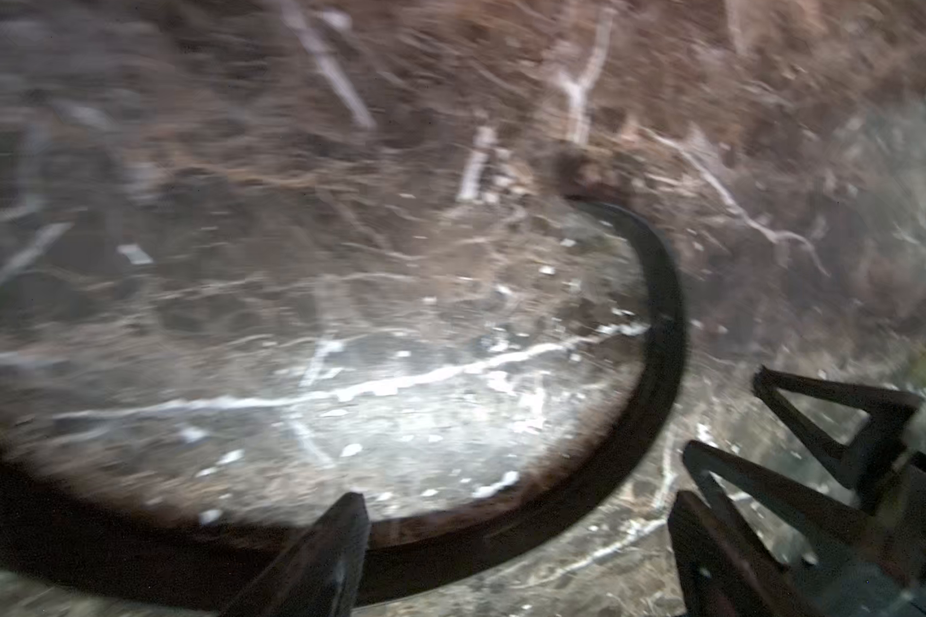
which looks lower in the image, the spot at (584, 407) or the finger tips the finger tips
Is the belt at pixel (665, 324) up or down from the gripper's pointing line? down
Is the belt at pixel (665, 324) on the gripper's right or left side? right
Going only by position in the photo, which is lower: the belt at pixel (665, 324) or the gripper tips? the gripper tips
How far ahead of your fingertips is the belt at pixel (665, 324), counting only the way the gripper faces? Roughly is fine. about 0.17 m
